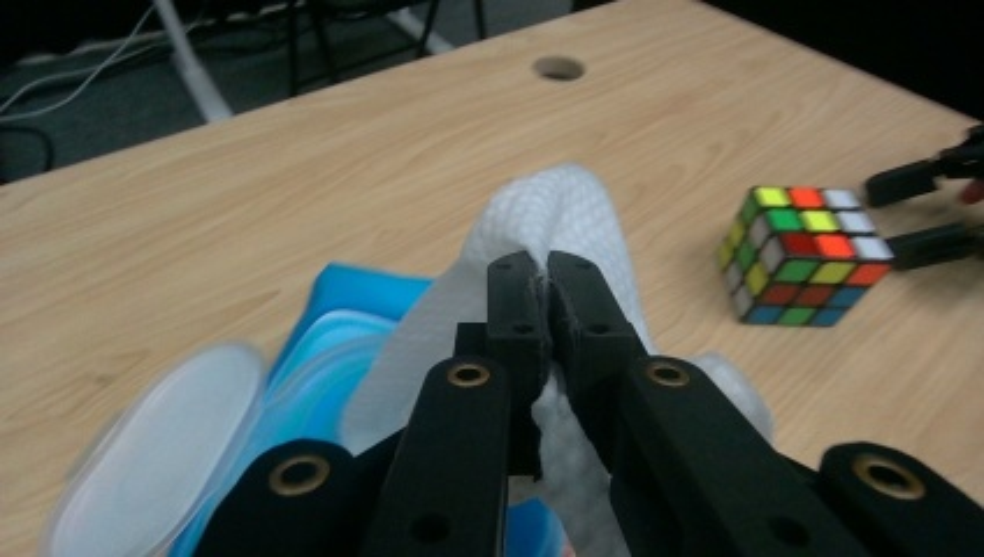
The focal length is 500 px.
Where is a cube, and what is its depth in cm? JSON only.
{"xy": [804, 256], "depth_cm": 24.5}
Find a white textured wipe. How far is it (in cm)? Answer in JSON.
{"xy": [537, 230], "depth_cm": 10.7}
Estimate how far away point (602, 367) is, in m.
0.08
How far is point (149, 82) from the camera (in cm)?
155.0
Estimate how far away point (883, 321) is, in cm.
29.2
